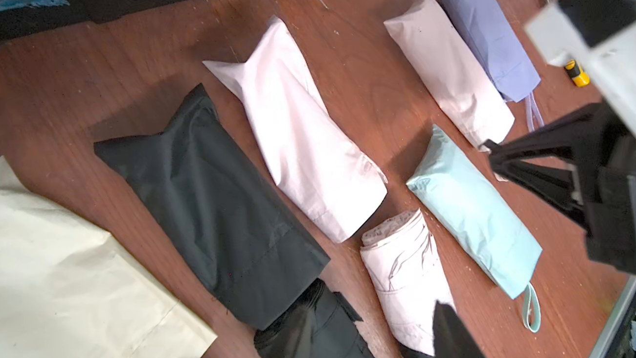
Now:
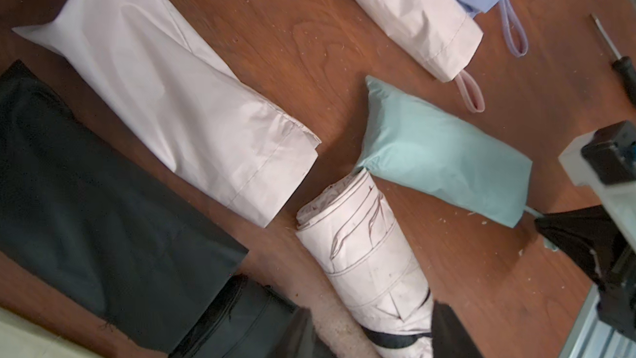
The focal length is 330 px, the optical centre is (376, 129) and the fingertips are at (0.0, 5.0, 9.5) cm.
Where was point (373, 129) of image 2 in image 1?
[430, 159]
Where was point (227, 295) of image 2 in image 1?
[311, 291]
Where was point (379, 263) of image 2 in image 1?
[426, 289]
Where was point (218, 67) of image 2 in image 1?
[325, 111]
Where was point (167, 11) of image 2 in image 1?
[302, 65]
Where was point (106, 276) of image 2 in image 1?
[223, 257]
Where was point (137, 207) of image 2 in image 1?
[261, 206]
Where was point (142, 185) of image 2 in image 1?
[265, 190]
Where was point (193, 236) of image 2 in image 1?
[296, 237]
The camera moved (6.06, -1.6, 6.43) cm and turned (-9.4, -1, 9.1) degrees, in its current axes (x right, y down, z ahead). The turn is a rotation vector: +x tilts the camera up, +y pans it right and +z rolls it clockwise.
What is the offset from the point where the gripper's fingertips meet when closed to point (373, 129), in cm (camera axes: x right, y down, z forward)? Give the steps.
Match in image 1: (430, 159)
Lens distortion: small
Corrected for the turn = (430, 159) rotated by (9.4, 1, -9.1) degrees = (436, 96)
Disparity in x = 436 − 373 = 63 px
Pixels from centre = 436 − 376 = 60 px
Depth = (focal length × move right − pixels from centre × move ahead) ÷ disparity = (330 × 6.06 − 60 × 6.43) ÷ 63 = (1999.8 − 385.8) ÷ 63 = 1614 ÷ 63 = 25.6 cm
Right of the camera = (x − centre x) × depth ÷ focal length = (373 − 376) × 25.6 ÷ 330 = -0.2 cm
Down from the camera = (y − centre y) × depth ÷ focal length = (129 − 129) × 25.6 ÷ 330 = 0.0 cm
From the fingertips = (right, down, depth) − fingertips = (-0.2, 0.0, 25.6) − (0.0, 5.0, 9.5) = (-0.2, -5.0, 16.1) cm
Is that point where the fingertips would close? no
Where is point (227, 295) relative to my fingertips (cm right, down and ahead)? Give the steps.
Match in image 1: (311, 291)
Lens distortion: small
Corrected for the turn = (311, 291) rotated by (9.4, 1, -9.1) degrees = (341, 235)
Disparity in x = 341 − 227 = 114 px
Pixels from centre = 341 − 376 = -35 px
Depth = (focal length × move right − pixels from centre × move ahead) ÷ disparity = (330 × 6.06 − (-35) × 6.43) ÷ 114 = (1999.8 − (-225.05)) ÷ 114 = 2224.85 ÷ 114 = 19.5 cm
Right of the camera ≈ -8.8 cm
Down from the camera ≈ 9.2 cm
From the fingertips = (right, down, depth) − fingertips = (-8.8, 9.2, 19.5) − (0.0, 5.0, 9.5) = (-8.8, 4.2, 10.0) cm
Is that point where the fingertips would close? no
